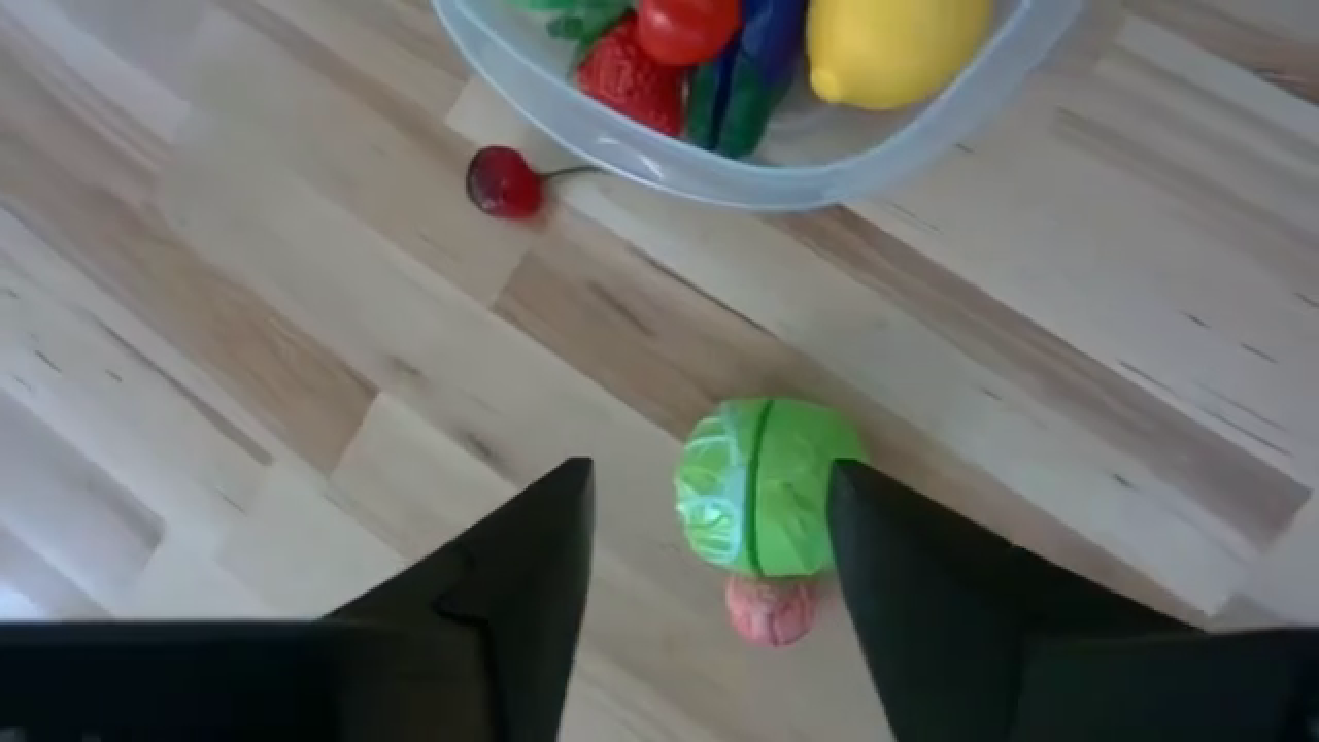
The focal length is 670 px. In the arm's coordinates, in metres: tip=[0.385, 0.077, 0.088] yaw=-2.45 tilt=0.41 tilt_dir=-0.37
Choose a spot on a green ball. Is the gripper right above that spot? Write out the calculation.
Green ball: pixel (763, 450)
Going straight down, the gripper lands at: (755, 455)
Gap right in the picture ≈ 0.003 m
Gap up in the picture ≈ 0.002 m
Picture right, in the arm's axes = (cos(yaw), sin(yaw)) = (cos(-2.45), sin(-2.45)) = (-0.770, -0.638)
Picture up, in the arm's axes = (-sin(yaw), cos(yaw)) = (0.638, -0.770)
Move = gap right × picture right + gap up × picture up = 0.003 × (-0.770, -0.638) + 0.002 × (0.638, -0.770) = (-0.001, -0.003) m
New position = tip + move = (0.385, 0.077) + (-0.001, -0.003) = (0.384, 0.074) m
Length of the move = √((-0.001)² + (-0.003)²) = 0.003 m
Lined up (within 0.02 m)? 0.003 < 0.02, so yes
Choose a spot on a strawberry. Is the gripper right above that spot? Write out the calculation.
Strawberry: pixel (625, 79)
Going straight down, the gripper lands at: (755, 455)
Gap right in the picture ≈ -0.033 m
Gap up in the picture ≈ 0.098 m
Picture right, in the arm's axes = (cos(yaw), sin(yaw)) = (cos(-2.45), sin(-2.45)) = (-0.770, -0.638)
Picture up, in the arm's axes = (-sin(yaw), cos(yaw)) = (0.638, -0.770)
Move = gap right × picture right + gap up × picture up = -0.033 × (-0.770, -0.638) + 0.098 × (0.638, -0.770) = (0.088, -0.054) m
New position = tip + move = (0.385, 0.077) + (0.088, -0.054) = (0.473, 0.023) m
Length of the move = √(0.088² + (-0.054)²) = 0.103 m
Lined up (within 0.02 m)? 0.103 ≥ 0.02, so no
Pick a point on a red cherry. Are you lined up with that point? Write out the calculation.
Red cherry: pixel (505, 192)
Going straight down, the gripper lands at: (755, 455)
Gap right in the picture ≈ -0.077 m
Gap up in the picture ≈ 0.077 m
Picture right, in the arm's axes = (cos(yaw), sin(yaw)) = (cos(-2.45), sin(-2.45)) = (-0.770, -0.638)
Picture up, in the arm's axes = (-sin(yaw), cos(yaw)) = (0.638, -0.770)
Move = gap right × picture right + gap up × picture up = -0.077 × (-0.770, -0.638) + 0.077 × (0.638, -0.770) = (0.108, -0.010) m
New position = tip + move = (0.385, 0.077) + (0.108, -0.010) = (0.493, 0.067) m
Length of the move = √(0.108² + (-0.010)²) = 0.108 m
Lined up (within 0.02 m)? 0.108 ≥ 0.02, so no
